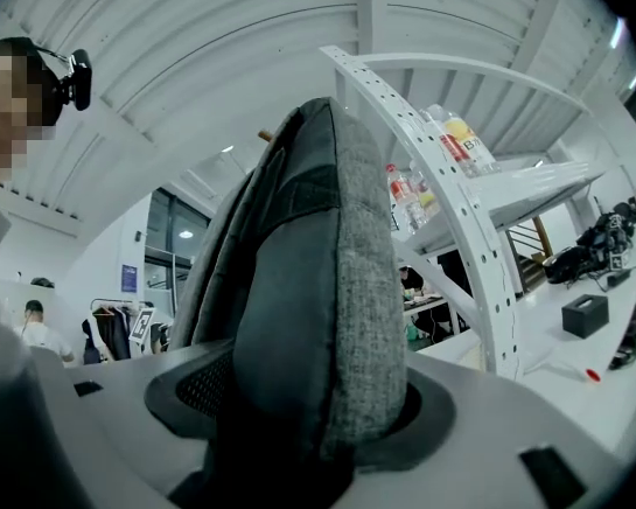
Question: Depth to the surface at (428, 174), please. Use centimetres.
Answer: About 20.4 cm

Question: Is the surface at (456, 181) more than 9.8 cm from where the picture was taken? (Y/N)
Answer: Y

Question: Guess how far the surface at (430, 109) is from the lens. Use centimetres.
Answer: About 25.5 cm

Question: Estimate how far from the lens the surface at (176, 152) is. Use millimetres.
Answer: About 1031 mm

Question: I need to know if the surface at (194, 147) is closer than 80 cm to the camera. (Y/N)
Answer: N

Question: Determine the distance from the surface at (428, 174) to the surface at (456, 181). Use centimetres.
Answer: About 3.7 cm

